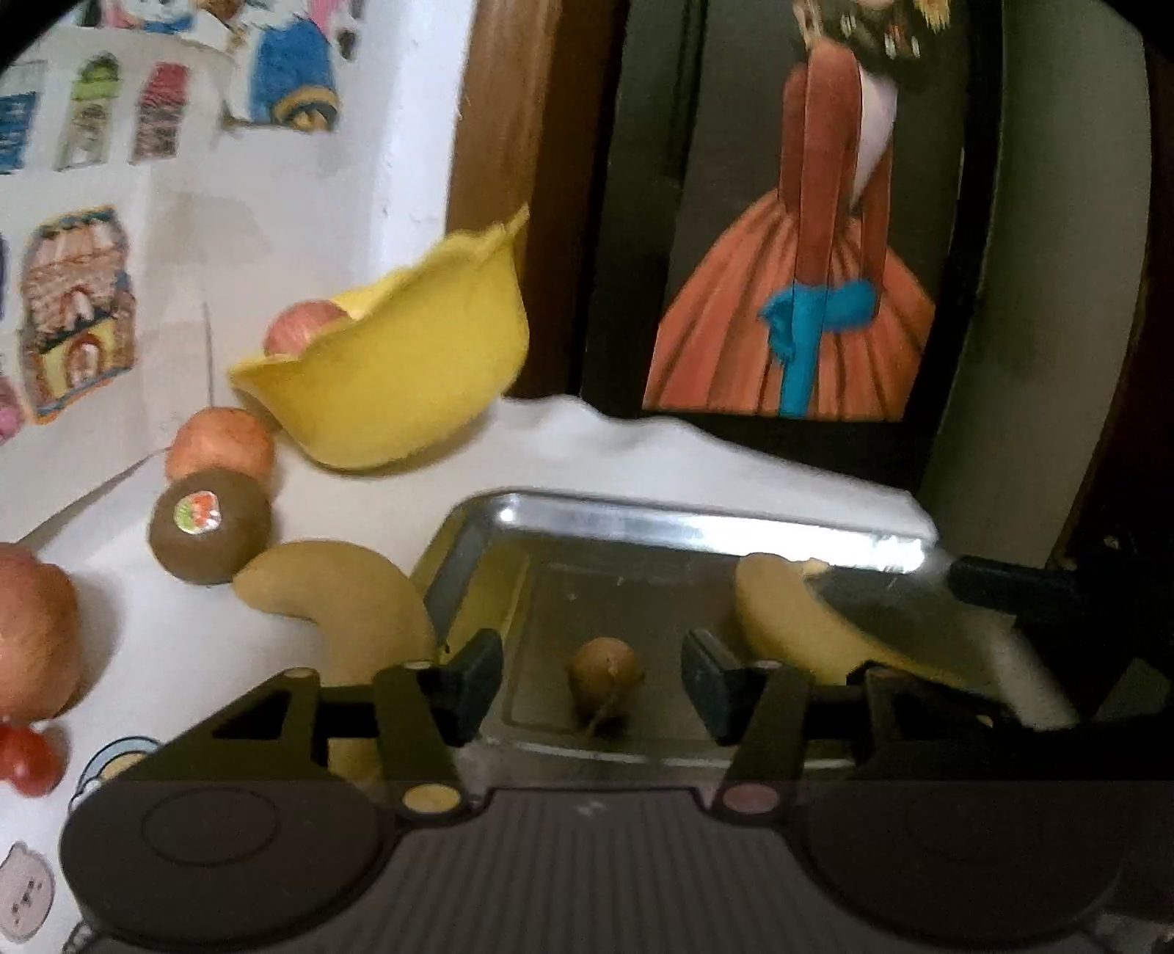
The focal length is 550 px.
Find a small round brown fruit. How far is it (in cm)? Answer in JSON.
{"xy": [605, 674], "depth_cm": 18.2}
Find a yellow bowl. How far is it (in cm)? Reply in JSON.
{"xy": [438, 339], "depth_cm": 26.1}
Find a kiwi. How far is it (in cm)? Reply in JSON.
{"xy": [213, 518], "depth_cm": 19.8}
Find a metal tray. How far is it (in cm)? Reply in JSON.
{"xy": [552, 571], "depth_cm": 27.0}
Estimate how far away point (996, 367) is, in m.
1.023
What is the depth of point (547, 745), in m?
0.178
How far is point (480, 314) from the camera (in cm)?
27.6
